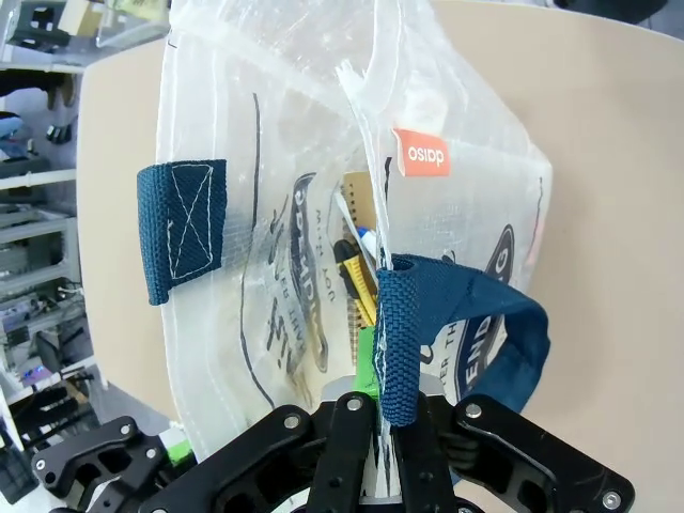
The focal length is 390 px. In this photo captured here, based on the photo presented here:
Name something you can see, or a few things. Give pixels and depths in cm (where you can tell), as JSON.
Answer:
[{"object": "yellow cutter", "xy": [350, 271]}, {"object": "navy strap", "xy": [398, 331], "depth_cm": 9.2}]

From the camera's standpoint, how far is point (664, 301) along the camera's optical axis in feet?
0.925

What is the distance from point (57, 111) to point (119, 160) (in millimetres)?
2423

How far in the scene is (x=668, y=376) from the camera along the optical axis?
0.289 m

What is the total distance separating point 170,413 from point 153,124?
460mm

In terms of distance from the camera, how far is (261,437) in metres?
0.089

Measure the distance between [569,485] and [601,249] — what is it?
30.9 centimetres

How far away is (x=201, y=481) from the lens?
0.246ft

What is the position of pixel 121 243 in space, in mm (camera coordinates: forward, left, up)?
(545, 352, 33)

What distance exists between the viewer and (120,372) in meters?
0.620

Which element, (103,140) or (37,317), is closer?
(103,140)

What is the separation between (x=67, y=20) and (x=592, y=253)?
268.4 cm

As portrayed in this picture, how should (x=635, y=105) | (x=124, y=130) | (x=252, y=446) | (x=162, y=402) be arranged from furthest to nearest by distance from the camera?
(x=162, y=402), (x=124, y=130), (x=635, y=105), (x=252, y=446)

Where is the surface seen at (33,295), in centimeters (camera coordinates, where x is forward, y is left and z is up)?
(161.5, 167.3, -16.9)

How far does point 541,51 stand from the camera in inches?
11.17

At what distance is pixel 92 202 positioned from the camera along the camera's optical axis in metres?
0.560

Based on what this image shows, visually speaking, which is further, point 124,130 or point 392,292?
point 124,130

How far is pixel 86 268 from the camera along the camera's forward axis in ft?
1.981
